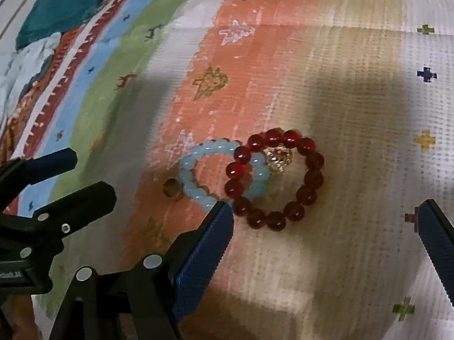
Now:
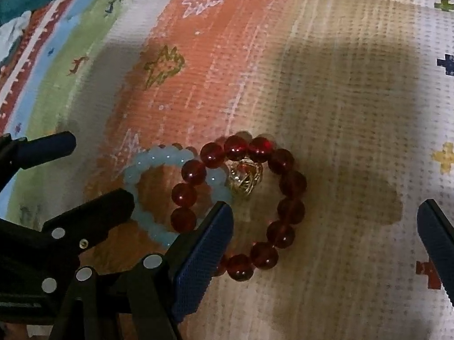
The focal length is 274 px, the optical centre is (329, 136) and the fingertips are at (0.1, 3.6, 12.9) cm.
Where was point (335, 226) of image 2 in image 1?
[345, 188]
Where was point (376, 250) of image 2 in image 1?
[375, 204]
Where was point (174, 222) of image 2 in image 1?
[227, 192]
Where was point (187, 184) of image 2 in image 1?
[237, 162]
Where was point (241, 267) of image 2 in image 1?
[277, 220]
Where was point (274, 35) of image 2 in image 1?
[296, 59]
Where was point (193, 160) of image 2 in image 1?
[241, 146]
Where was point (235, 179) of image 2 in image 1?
[272, 160]
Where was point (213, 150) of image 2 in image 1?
[256, 140]
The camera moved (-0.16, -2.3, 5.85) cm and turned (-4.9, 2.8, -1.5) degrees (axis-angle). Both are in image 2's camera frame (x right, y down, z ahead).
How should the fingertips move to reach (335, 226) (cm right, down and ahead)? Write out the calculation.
Same point in image 1: (345, 188)
Lens distortion: small
Without the rotation = (345, 188) rotated by (4.9, -2.8, 1.5) degrees = (330, 164)
Disparity in y = 164 − 226 = -62 px
Pixels from centre = 164 − 136 = 28 px
Depth = (focal length × move down − pixels from centre × move ahead) / disparity = (274 × (-2.3) − 28 × 5.85) / (-62) = (-630.2 − 163.8) / (-62) = -794 / (-62) = 12.8 cm
Right of the camera ≈ 0.3 cm
Down from the camera ≈ 4.4 cm
Offset = (right, down, depth) − fingertips = (0.3, 4.4, 12.8) − (0.1, 3.6, 12.9) = (0.2, 0.8, -0.1) cm
Would the fingertips close on that exact spot? yes
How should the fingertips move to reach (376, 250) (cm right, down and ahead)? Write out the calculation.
Same point in image 1: (375, 204)
Lens distortion: small
Without the rotation = (375, 204) rotated by (4.9, -2.8, 1.5) degrees = (359, 180)
Disparity in y = 180 − 250 = -70 px
Pixels from centre = 180 − 136 = 44 px
Depth = (focal length × move down − pixels from centre × move ahead) / disparity = (274 × (-2.3) − 44 × 5.85) / (-70) = (-630.2 − 257.4) / (-70) = -887.6 / (-70) = 12.7 cm
Right of the camera ≈ 2.3 cm
Down from the camera ≈ 5.7 cm
Offset = (right, down, depth) − fingertips = (2.3, 5.7, 12.7) − (0.1, 3.6, 12.9) = (2.2, 2.1, -0.2) cm
Would the fingertips close on that exact spot? no
